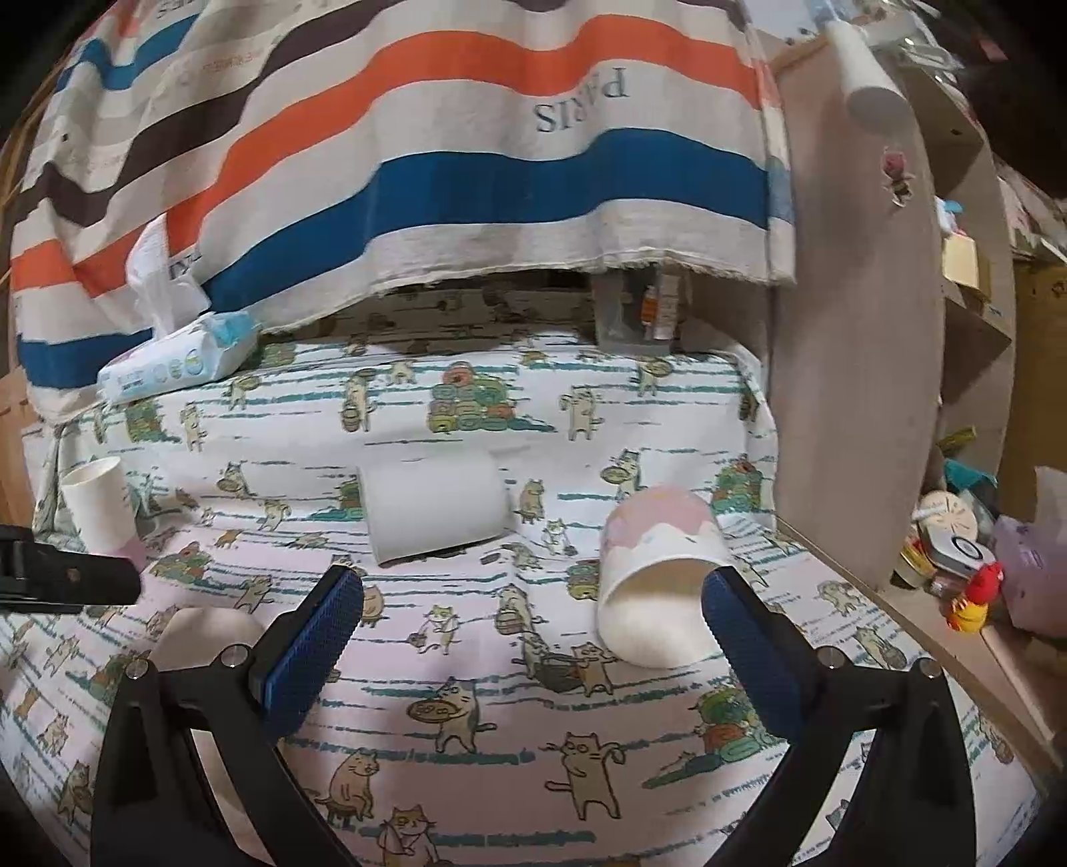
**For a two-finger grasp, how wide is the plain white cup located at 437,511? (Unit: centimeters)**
7.9 centimeters or so.

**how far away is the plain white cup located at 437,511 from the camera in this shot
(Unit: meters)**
Its depth is about 0.297 meters.

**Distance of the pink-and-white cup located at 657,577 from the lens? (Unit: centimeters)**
Roughly 23.7 centimeters.

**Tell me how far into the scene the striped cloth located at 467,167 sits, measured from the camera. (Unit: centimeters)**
Its depth is about 27.1 centimeters.

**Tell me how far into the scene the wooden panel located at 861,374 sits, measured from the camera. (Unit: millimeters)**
Depth: 250 millimeters.

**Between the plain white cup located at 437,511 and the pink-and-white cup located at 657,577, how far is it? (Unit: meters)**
Approximately 0.164 meters.

